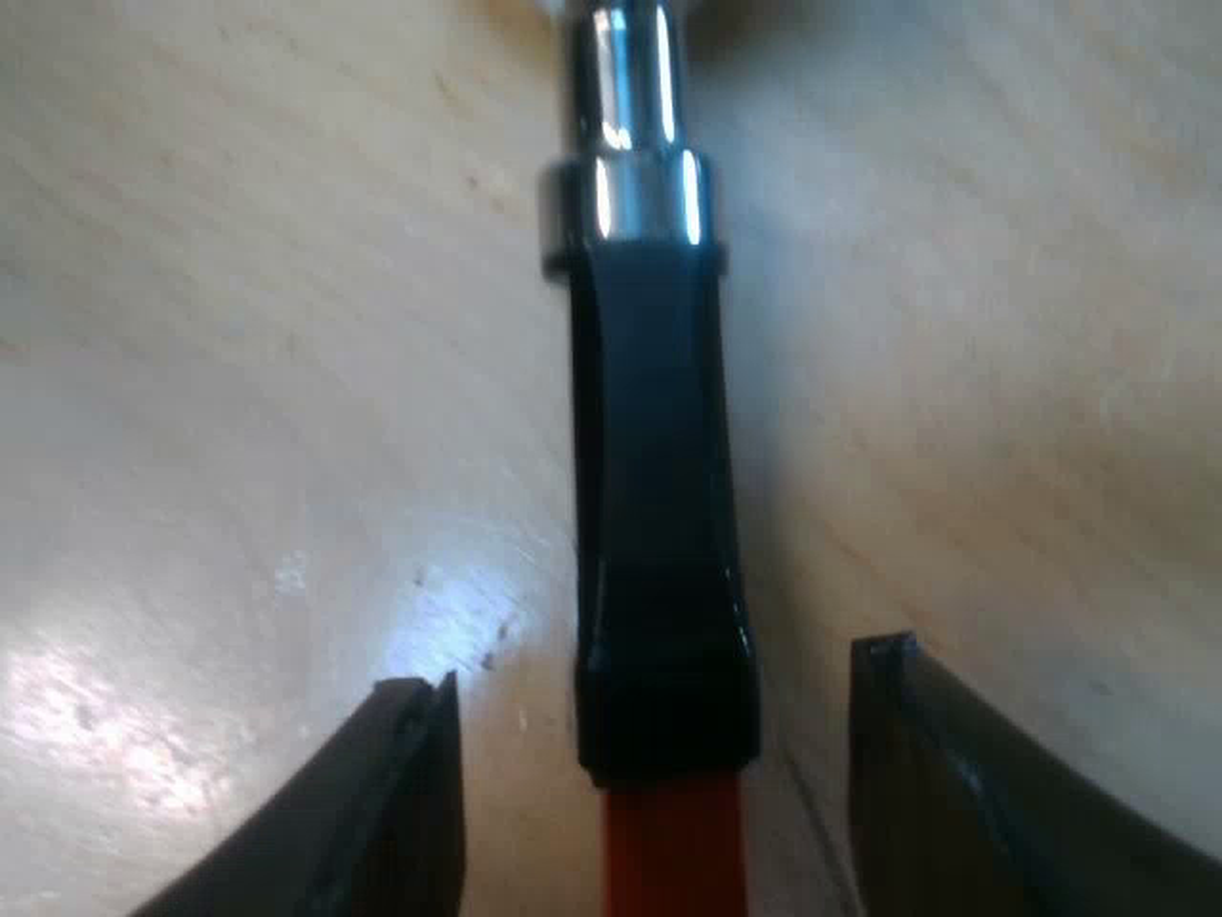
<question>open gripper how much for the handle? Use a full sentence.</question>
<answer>The true width of the handle is 21 millimeters.</answer>
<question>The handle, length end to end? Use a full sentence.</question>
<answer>Along its longest axis, the handle measures 70 millimeters.</answer>
